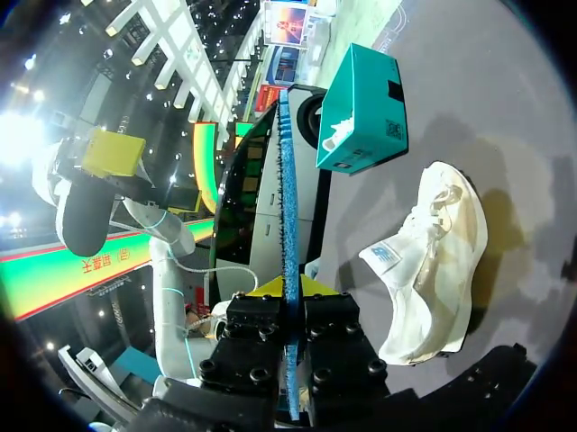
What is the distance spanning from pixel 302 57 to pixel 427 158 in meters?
6.831

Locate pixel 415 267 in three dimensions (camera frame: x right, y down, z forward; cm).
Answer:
(13.0, 6.5, 16.6)

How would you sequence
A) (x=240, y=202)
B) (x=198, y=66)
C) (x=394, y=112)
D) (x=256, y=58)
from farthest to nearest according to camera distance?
(x=256, y=58) > (x=198, y=66) > (x=240, y=202) > (x=394, y=112)

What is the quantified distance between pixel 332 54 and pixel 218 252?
5.470 metres

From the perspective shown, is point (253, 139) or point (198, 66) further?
point (198, 66)

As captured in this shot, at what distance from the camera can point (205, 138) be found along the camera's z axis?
5.959m

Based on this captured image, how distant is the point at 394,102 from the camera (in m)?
0.353

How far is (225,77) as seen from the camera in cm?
602.4

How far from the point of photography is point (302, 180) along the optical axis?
2644mm

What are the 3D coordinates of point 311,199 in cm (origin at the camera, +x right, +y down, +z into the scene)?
(25.5, -11.0, 263.9)

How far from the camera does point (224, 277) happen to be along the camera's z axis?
8.475 ft

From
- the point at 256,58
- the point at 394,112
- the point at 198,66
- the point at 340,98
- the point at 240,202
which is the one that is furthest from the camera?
the point at 256,58

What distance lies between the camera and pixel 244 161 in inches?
104.86

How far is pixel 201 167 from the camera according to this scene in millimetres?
5980

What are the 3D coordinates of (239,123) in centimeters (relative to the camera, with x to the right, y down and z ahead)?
(-188.0, -293.8, 609.7)

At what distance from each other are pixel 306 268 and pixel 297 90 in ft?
8.876

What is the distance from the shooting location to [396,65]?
359 millimetres

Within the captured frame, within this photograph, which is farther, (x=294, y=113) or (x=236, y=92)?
(x=236, y=92)

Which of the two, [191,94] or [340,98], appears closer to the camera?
[340,98]

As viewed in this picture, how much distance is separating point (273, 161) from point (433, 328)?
265.5cm

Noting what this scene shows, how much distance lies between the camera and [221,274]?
102.01 inches

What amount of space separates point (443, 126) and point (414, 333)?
1.081ft

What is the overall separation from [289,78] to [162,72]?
4.503 meters
